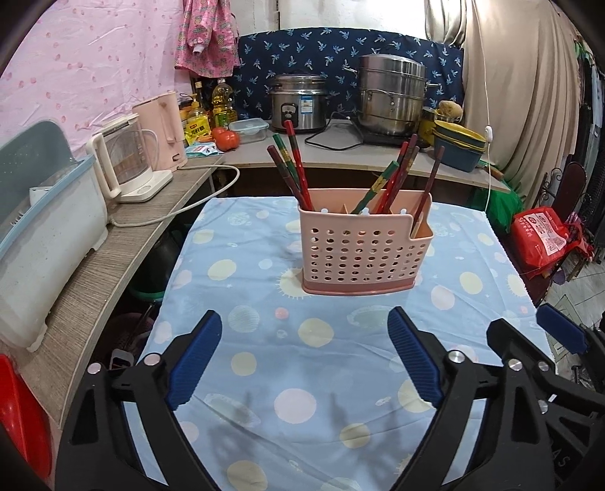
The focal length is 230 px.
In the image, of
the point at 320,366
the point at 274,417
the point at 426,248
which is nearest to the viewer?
the point at 274,417

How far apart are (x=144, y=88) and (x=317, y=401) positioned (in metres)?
1.13

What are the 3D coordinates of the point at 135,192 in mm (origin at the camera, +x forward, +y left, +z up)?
(464, 419, 131)

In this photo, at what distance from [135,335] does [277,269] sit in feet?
1.53

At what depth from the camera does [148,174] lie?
0.51 meters

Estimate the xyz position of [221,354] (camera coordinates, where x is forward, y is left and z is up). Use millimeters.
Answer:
(276, 111, -149)

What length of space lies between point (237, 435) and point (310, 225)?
270 mm

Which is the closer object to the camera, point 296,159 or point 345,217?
point 345,217

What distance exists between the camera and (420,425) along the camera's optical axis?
189 mm

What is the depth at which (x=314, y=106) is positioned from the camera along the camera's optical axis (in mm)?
827

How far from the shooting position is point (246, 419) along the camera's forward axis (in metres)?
0.21

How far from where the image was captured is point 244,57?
2.857ft

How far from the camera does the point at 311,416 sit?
0.706ft

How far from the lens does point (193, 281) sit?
37.5cm

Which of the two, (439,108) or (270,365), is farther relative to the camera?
(439,108)

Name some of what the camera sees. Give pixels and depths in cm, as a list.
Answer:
- pink perforated plastic utensil holder (365, 246): 28.6 cm

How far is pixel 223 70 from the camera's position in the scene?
854mm

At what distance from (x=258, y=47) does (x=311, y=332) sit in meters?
1.25
